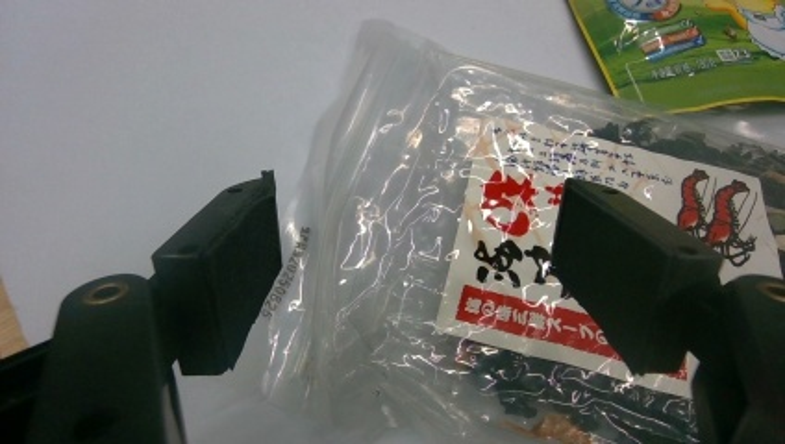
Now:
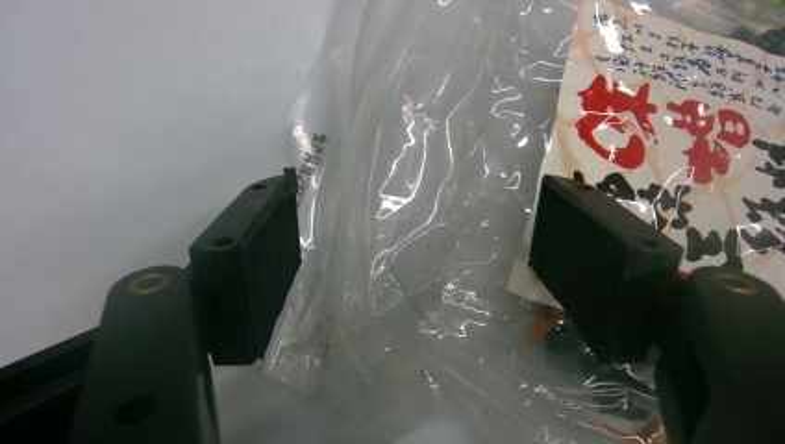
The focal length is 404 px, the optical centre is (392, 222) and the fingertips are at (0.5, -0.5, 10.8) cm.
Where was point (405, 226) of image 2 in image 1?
[358, 288]
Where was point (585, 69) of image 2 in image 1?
[486, 167]
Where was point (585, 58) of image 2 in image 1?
[486, 159]
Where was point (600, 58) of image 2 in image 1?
[496, 159]
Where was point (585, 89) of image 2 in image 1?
[486, 182]
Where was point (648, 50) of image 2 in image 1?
[531, 150]
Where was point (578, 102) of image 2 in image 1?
[481, 192]
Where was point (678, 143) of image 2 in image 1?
[553, 215]
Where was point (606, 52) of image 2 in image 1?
[500, 154]
